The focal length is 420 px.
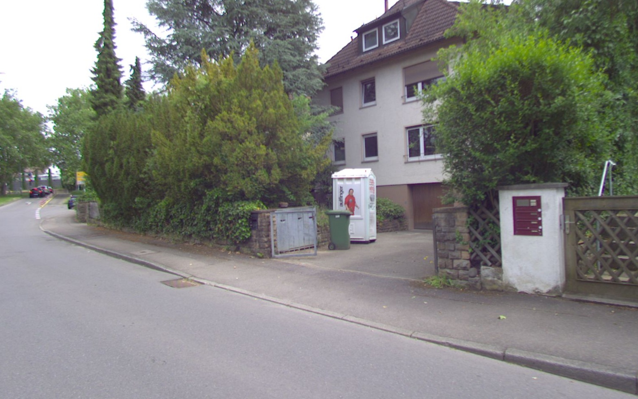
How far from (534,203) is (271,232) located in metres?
5.77

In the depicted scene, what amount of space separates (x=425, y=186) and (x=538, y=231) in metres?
14.2

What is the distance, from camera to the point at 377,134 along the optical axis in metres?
21.3

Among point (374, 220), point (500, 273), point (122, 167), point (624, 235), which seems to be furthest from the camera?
point (122, 167)

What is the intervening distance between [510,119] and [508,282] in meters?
2.18

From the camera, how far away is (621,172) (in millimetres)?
6924

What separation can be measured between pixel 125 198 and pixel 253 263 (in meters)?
7.00

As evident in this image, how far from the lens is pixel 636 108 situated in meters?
5.13

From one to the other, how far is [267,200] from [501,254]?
694 cm

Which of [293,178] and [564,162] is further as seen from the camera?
[293,178]

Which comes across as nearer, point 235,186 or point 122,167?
point 235,186

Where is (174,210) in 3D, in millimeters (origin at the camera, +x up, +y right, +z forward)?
(-323, -4282, 12678)

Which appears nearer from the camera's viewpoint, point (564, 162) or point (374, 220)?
point (564, 162)

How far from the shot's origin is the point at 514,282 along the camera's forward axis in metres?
5.54

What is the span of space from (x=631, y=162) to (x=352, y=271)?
5.76 meters

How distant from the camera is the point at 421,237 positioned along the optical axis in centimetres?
2007

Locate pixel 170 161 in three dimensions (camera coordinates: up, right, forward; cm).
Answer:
(105, -419, 1202)

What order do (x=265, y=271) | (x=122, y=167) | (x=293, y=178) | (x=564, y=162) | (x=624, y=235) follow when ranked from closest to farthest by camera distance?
(x=624, y=235) < (x=564, y=162) < (x=265, y=271) < (x=293, y=178) < (x=122, y=167)

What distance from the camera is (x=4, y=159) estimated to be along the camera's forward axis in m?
69.3

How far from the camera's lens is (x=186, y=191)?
36.4 feet

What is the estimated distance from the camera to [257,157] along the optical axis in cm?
1039

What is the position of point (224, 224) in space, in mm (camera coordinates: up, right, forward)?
(-565, -2270, 10210)

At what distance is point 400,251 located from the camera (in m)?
14.7
